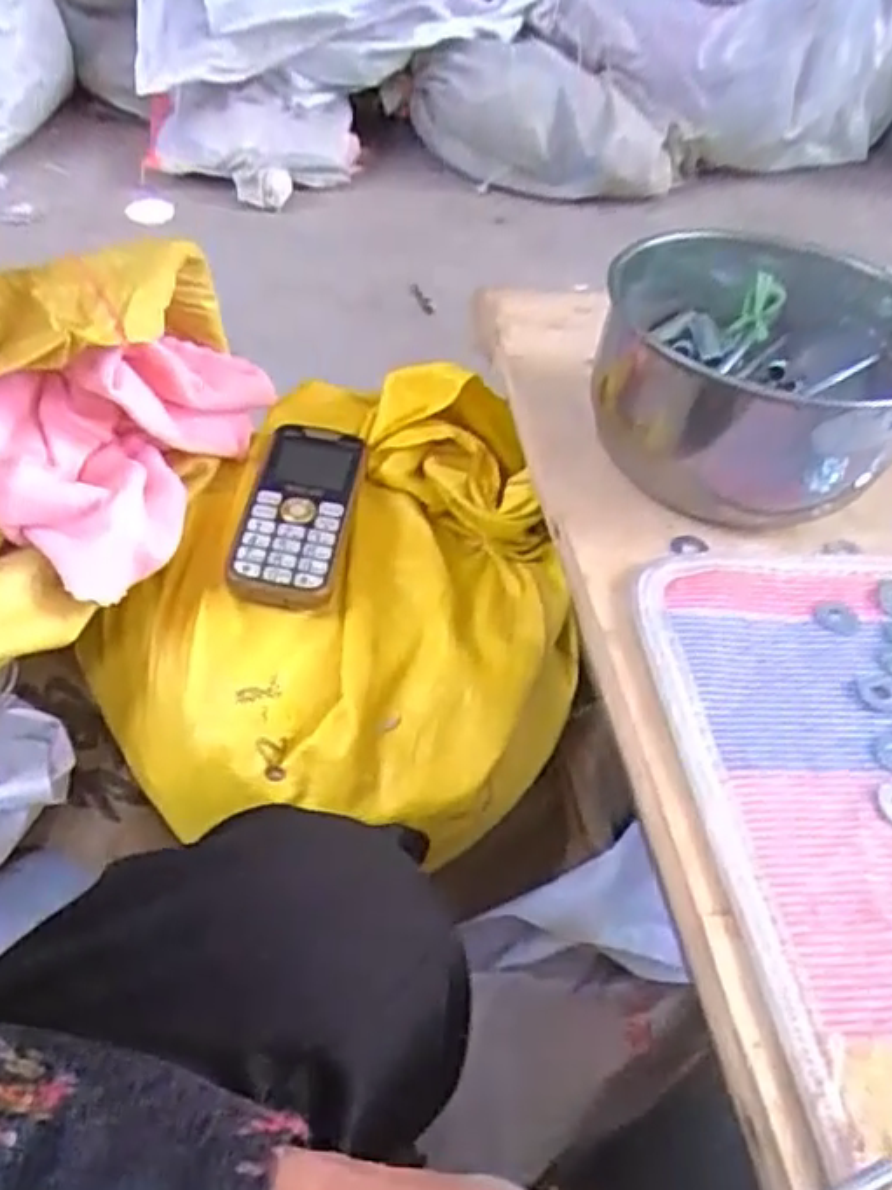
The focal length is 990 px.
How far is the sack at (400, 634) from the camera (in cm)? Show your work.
Endpoints: (430, 362), (430, 868)
Real span ≈ 28.6 cm
Apparent span = 868 - 362 = 506 px
Distance = focal length * real span / apparent span = 990 * 28.6 / 506 = 56.0 cm
